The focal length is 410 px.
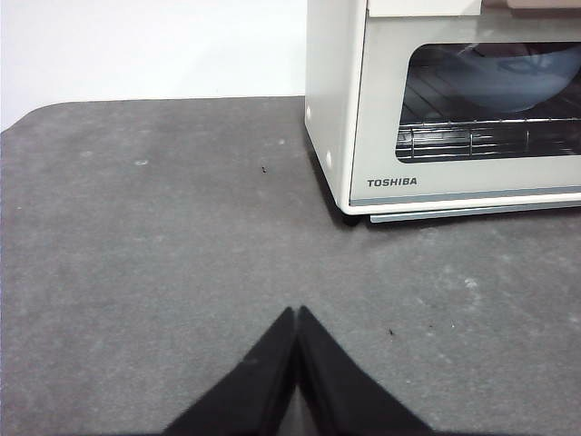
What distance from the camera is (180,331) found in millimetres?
276

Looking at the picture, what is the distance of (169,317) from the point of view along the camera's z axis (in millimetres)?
287

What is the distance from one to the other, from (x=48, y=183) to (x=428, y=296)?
1.336 ft

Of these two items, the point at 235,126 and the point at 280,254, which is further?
the point at 235,126

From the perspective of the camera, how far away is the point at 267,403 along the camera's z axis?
0.078m

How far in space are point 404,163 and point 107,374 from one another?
0.845 feet

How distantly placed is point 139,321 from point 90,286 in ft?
0.192

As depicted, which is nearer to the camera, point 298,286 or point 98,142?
point 298,286

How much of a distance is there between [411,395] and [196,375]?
12.7 centimetres

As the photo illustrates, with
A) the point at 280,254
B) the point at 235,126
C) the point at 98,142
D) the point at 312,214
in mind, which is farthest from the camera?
the point at 235,126

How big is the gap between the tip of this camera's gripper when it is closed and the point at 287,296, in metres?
0.185

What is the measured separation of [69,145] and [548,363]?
1.848 ft

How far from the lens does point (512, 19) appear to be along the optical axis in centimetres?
27.7

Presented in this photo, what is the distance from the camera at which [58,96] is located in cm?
67.8

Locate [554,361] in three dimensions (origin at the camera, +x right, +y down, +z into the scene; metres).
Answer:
(0.160, 0.090, 0.258)

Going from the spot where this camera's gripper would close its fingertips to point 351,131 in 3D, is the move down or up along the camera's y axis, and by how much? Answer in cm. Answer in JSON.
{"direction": "up", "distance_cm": 9.5}

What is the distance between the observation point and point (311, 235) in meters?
0.370

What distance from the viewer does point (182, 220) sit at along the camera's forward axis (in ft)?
1.283

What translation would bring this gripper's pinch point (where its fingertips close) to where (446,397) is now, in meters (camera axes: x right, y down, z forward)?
(0.084, 0.073, 0.115)

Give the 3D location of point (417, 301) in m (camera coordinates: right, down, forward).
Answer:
(0.088, 0.061, 0.303)

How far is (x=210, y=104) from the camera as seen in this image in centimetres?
68.8

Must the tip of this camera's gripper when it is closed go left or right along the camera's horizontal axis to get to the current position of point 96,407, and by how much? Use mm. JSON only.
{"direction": "left", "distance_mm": 113}

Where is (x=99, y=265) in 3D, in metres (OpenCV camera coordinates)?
(-0.159, 0.038, 0.334)

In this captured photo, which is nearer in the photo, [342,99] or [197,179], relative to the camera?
[342,99]

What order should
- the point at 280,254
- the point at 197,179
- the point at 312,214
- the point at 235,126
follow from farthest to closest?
the point at 235,126 > the point at 197,179 > the point at 312,214 > the point at 280,254

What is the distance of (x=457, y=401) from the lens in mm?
236

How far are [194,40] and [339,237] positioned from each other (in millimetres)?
464
